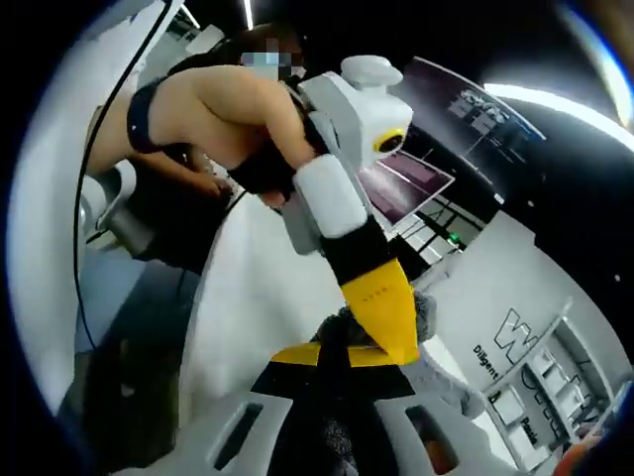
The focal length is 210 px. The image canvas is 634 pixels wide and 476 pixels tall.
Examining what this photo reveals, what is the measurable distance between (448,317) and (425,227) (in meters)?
2.13

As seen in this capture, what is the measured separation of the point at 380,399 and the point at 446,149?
2.095 feet

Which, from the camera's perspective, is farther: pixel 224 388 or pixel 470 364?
pixel 470 364

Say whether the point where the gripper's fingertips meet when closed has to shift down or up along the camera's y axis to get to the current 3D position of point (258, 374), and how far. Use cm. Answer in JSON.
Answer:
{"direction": "down", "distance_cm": 2.6}

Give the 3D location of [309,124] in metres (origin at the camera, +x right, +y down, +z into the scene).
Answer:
(-0.010, -0.067, 0.100)

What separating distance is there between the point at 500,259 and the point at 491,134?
2.56 meters

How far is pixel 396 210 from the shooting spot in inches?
20.42

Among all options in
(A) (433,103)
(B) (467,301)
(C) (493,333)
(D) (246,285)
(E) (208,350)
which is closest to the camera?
(E) (208,350)

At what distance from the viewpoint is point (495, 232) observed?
2.27 metres

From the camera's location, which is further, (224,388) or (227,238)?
(227,238)

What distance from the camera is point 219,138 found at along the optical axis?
0.343 feet

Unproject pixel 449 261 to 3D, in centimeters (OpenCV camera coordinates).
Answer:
(157.9, 19.1, 240.7)

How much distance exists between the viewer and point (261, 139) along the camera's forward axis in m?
0.12

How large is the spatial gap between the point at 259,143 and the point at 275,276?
0.15m

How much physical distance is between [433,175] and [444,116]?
21.5 centimetres

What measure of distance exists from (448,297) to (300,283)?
9.047 ft

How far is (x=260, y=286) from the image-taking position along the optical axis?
188 mm

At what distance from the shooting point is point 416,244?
12.795ft

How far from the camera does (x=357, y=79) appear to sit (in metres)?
0.11

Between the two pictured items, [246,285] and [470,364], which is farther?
[470,364]

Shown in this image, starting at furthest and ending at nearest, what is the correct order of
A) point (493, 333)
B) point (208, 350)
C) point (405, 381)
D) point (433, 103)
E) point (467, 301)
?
point (467, 301)
point (493, 333)
point (433, 103)
point (208, 350)
point (405, 381)

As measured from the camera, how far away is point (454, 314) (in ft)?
7.42

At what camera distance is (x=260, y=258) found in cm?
22.6

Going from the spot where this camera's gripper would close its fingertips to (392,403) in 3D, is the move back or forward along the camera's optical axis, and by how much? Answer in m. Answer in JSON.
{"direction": "back", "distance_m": 0.076}

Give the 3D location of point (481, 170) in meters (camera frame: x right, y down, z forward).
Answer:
(0.420, -0.209, 0.430)

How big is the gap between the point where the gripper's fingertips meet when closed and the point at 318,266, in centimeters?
23.6

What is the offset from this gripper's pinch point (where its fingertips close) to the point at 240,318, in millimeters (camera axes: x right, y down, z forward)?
(-75, -3, 10)
